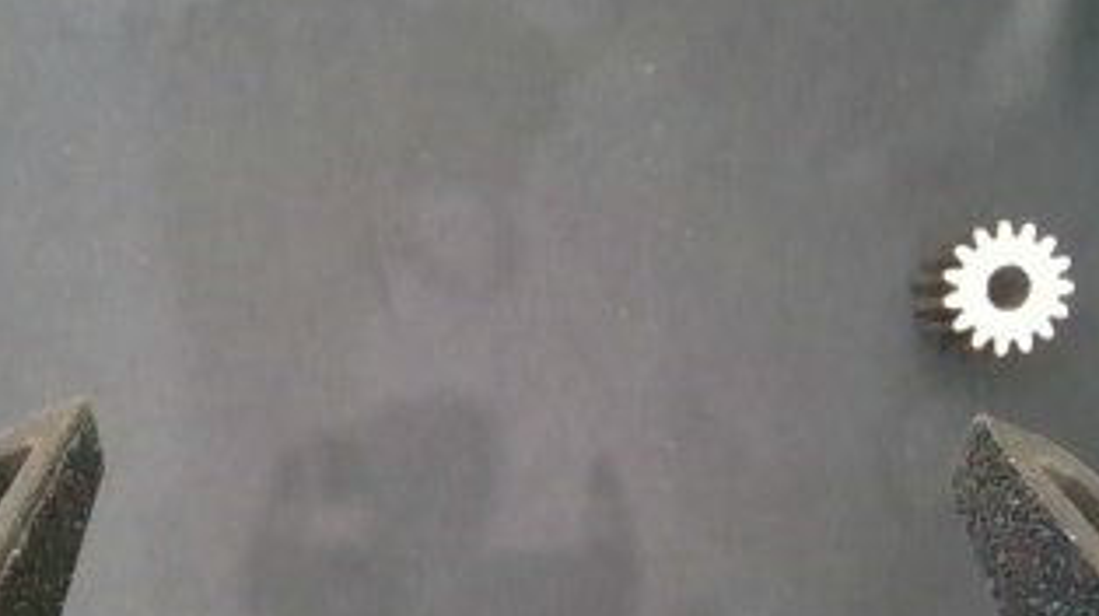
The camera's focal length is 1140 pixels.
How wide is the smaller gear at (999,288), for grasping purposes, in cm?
~4.1 centimetres
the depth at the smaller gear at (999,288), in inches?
~14.7 inches
